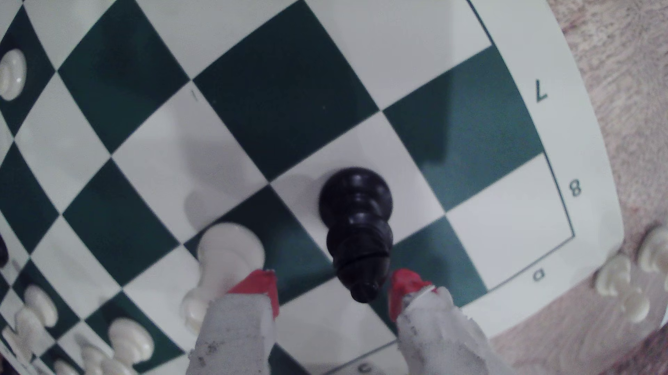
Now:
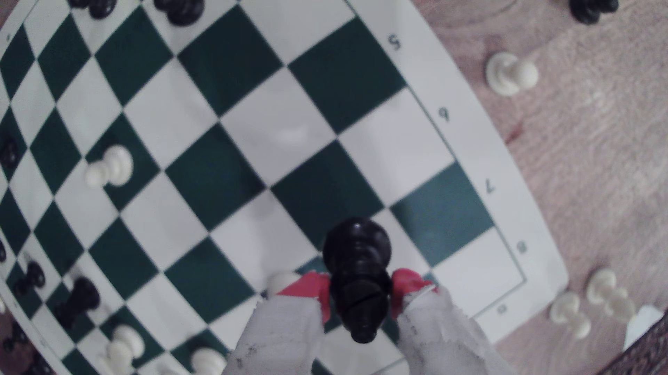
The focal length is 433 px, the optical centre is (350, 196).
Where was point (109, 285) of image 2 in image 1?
[12, 234]
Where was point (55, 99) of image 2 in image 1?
out of view
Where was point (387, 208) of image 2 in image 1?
[381, 111]
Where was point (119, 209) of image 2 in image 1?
[13, 132]
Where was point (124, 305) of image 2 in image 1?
[30, 260]
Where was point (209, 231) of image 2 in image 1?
[111, 152]
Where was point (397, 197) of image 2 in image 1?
[398, 95]
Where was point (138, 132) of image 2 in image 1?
[36, 25]
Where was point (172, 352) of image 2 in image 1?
[87, 321]
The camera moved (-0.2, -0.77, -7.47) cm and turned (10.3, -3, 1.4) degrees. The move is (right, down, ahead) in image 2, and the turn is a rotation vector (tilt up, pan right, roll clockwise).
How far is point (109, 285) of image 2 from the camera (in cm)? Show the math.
Match in image 1: (12, 234)
Lens distortion: too large to triangulate
Depth ≈ 20.3 cm
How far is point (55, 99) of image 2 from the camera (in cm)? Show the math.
Match in image 1: out of view, so can't triangulate
Depth ≈ 17.4 cm
